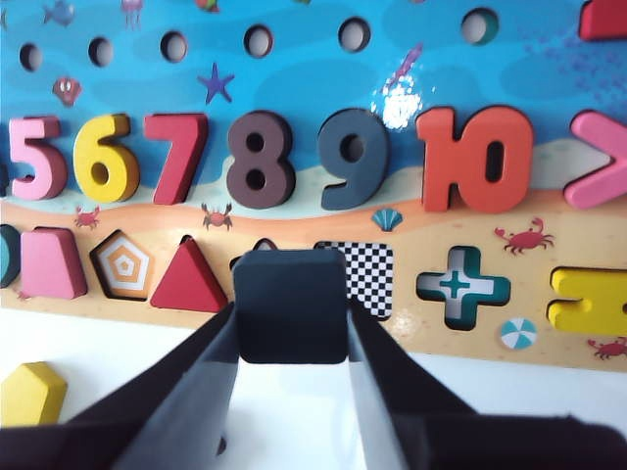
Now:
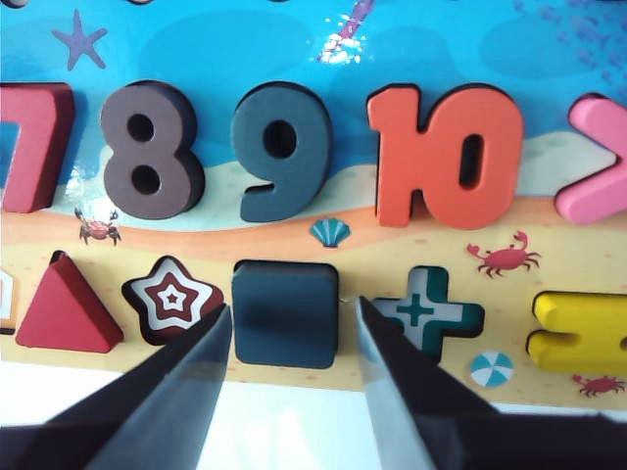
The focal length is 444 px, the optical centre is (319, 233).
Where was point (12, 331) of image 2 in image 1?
[144, 299]
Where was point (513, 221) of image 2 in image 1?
[531, 209]
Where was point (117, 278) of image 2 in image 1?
[227, 256]
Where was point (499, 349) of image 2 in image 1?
[524, 316]
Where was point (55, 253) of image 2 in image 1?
[184, 237]
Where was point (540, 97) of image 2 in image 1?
[546, 114]
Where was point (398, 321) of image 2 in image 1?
[440, 294]
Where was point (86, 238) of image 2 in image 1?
[208, 225]
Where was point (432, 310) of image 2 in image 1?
[468, 285]
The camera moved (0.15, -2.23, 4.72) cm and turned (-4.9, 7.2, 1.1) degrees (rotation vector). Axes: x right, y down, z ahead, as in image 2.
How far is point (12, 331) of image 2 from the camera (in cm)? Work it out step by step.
In image 1: (144, 299)
Lens distortion: small
Without the rotation = (144, 299) rotated by (4.9, -7.2, -1.1) degrees = (79, 267)
Parallax in x = 79 - 12 = 67 px
Pixels from centre = 79 - 319 = -240 px
Depth = (focal length × move right - pixels from centre × move ahead) / parallax = (444 × 0.15 - (-240) × 4.72) / 67 = (66.6 - (-1132.8)) / 67 = 1199.4 / 67 = 17.9 cm
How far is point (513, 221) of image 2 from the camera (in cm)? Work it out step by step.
In image 1: (531, 209)
Lens distortion: small
Without the rotation = (531, 209) rotated by (4.9, -7.2, -1.1) degrees = (467, 169)
Parallax in y = 169 - 221 = -52 px
Pixels from centre = 169 - 233 = -64 px
Depth = (focal length × move down - pixels from centre × move ahead) / parallax = (444 × (-2.23) - (-64) × 4.72) / (-52) = (-990.12 - (-302.08)) / (-52) = -688.04 / (-52) = 13.2 cm
